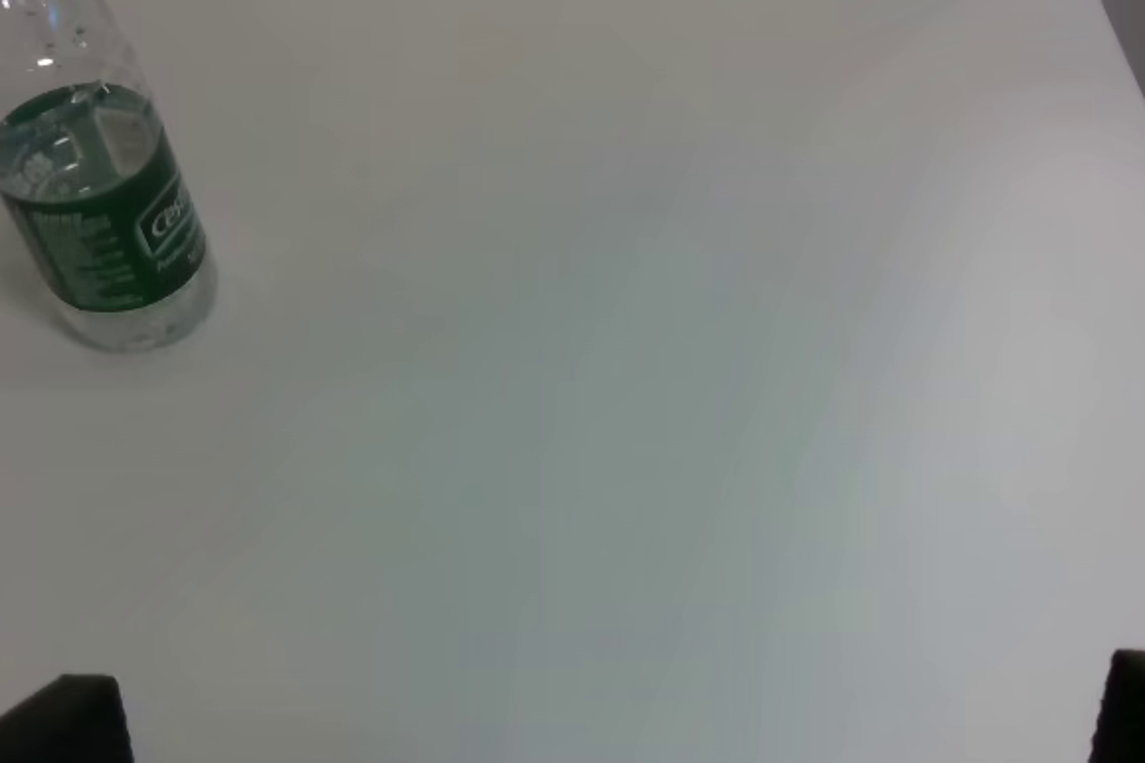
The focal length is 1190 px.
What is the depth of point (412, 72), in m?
0.544
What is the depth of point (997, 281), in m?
0.470
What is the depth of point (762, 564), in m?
0.393
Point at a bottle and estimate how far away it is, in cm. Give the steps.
Position in the image: (103, 218)
Opposite edges: (1, 198), (163, 125)
Size in pixels = sqrt((163 - 1)^2 + (198 - 125)^2) = 178 px
Actual size ≈ 5.6 cm
Depth = focal length * actual size / size in pixels = 1190 * 5.6 / 178 = 37.4 cm
